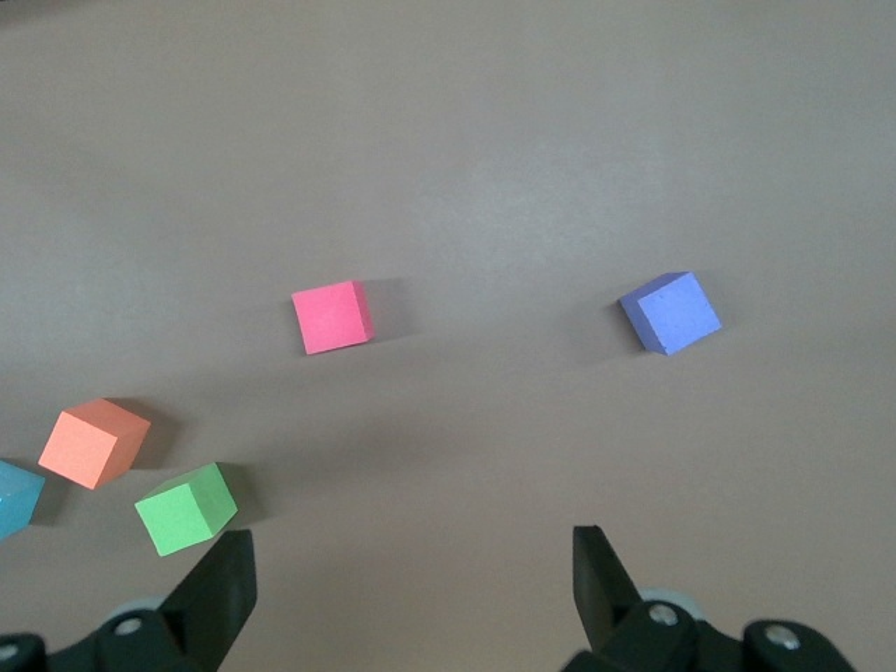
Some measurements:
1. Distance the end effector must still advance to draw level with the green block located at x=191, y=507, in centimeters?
35.0cm
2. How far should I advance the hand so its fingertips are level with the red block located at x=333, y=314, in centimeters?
35.2cm
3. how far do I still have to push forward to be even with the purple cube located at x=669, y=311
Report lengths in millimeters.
351mm
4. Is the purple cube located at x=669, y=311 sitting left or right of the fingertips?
right
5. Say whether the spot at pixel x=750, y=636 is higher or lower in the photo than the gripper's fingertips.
lower
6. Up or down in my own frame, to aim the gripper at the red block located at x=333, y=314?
up
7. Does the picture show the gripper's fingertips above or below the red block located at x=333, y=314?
below
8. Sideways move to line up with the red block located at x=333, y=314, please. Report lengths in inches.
3.8in left
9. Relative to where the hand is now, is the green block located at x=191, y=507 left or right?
left
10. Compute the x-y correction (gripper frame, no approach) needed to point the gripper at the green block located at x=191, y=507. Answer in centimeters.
24.0cm left; 14.7cm down
